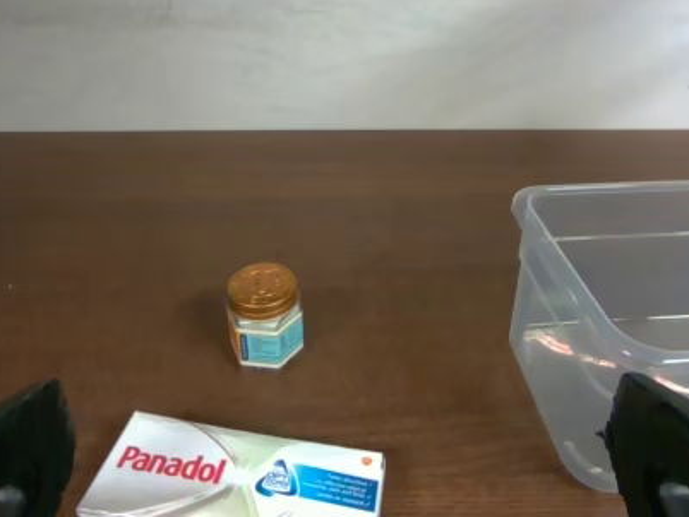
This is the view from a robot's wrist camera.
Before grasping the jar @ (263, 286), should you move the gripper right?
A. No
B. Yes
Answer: A
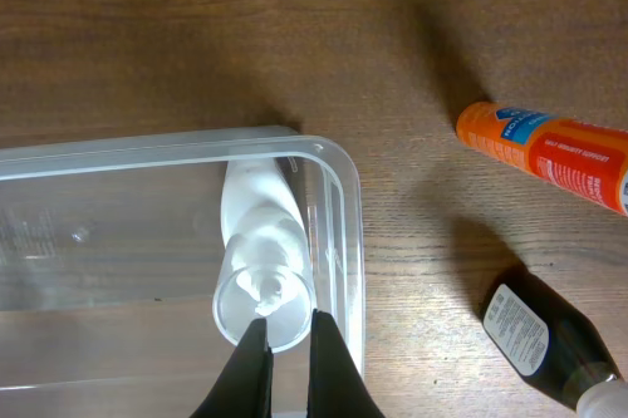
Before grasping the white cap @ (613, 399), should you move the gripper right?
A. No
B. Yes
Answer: B
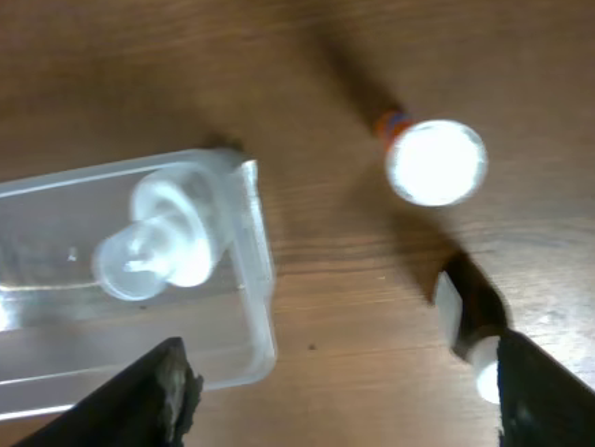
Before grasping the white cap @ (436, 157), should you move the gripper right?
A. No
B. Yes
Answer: B
